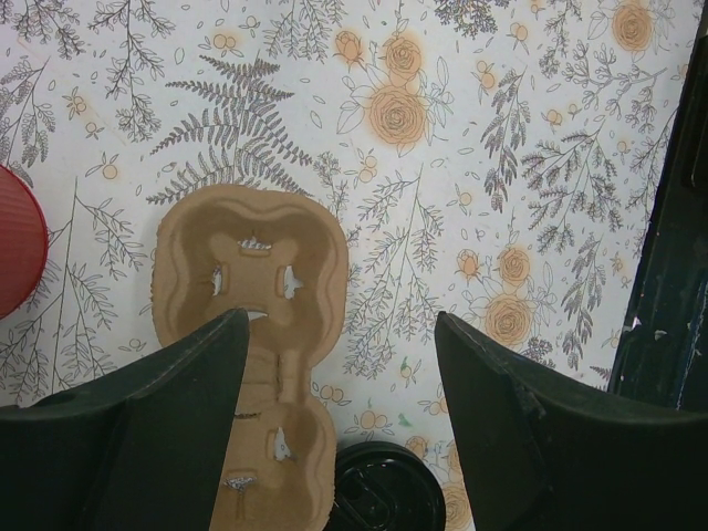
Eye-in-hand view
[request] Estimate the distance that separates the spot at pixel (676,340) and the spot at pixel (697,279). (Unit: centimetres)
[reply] Around 5.7 centimetres
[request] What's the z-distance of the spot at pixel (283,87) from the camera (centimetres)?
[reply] Around 28.2 centimetres
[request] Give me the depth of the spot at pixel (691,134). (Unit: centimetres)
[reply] Around 36.6 centimetres
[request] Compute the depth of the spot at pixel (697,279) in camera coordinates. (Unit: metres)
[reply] Around 0.373 metres
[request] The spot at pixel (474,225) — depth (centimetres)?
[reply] Around 31.9 centimetres
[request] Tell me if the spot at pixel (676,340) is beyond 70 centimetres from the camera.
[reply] No
